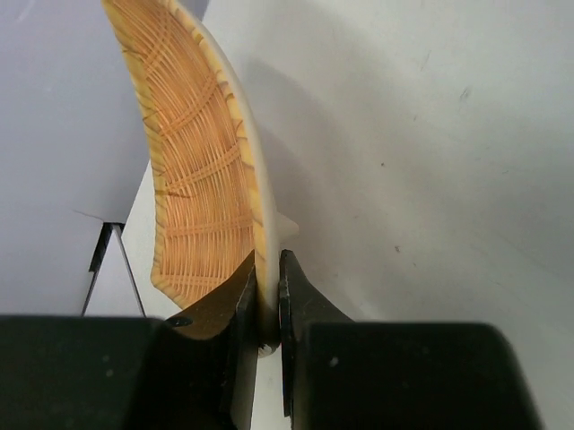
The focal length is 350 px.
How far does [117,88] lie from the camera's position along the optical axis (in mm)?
423

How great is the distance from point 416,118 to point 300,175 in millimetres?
86

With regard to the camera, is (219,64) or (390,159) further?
(390,159)

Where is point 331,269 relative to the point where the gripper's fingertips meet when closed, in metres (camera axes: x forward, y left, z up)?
(0.061, -0.033, -0.013)

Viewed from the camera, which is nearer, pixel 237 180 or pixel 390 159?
pixel 390 159

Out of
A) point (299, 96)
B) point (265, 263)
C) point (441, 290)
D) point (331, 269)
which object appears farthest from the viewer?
point (299, 96)

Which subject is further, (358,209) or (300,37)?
(300,37)

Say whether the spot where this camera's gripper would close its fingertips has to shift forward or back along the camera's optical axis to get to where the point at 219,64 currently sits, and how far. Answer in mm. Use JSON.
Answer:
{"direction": "back", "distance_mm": 18}

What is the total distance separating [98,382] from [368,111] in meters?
0.20

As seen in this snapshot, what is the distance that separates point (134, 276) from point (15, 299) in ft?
0.77

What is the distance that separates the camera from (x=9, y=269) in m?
0.49

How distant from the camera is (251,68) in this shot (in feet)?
0.97

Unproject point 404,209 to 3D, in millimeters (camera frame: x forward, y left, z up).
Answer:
(180, -60, 6)

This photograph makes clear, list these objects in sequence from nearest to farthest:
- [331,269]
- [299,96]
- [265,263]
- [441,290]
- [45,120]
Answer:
[265,263]
[441,290]
[331,269]
[299,96]
[45,120]

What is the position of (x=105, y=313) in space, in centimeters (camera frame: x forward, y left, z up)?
(50.4, 26.3, -13.4)

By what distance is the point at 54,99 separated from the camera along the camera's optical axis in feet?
1.30

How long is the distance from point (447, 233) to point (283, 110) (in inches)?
5.96

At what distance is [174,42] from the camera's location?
20.3 cm

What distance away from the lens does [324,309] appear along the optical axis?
8.6cm

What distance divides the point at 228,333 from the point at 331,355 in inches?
1.47

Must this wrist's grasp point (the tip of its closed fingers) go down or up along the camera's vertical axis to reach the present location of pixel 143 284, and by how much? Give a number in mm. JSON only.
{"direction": "down", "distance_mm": 61}

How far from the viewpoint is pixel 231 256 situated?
22.6 centimetres

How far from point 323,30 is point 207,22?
7.36 inches

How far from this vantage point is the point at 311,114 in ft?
0.78

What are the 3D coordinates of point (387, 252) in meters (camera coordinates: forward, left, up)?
(0.184, -0.052, -0.017)

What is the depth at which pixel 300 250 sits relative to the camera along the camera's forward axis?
23.2cm

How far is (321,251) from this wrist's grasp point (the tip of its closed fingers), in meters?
0.07
